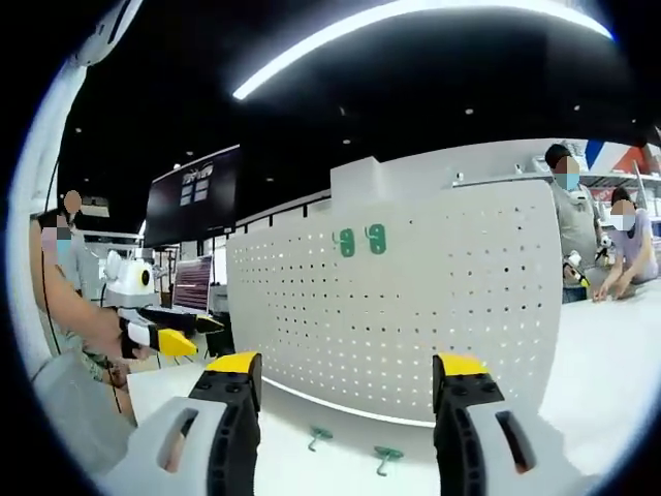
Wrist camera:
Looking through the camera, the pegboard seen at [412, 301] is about 11.4 in away.
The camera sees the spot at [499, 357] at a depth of 8.6 in.
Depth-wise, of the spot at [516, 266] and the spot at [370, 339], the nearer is the spot at [516, 266].
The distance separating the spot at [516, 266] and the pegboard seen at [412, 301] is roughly 6.1 in.
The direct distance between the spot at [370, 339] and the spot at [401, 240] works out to 6.3 in.
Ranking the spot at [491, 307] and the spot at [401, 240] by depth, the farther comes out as the spot at [401, 240].
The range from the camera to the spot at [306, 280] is 15.4 in.
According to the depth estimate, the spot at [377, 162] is 117.6 in from the camera.
